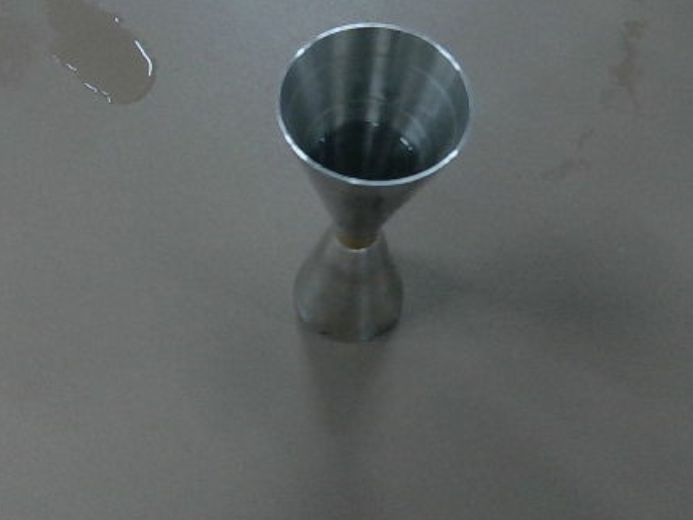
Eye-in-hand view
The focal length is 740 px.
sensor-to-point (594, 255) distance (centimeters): 29.4
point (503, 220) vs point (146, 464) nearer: point (146, 464)
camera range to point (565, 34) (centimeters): 34.5
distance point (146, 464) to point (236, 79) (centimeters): 16.5
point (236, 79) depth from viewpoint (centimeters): 32.3
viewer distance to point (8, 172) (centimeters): 29.7
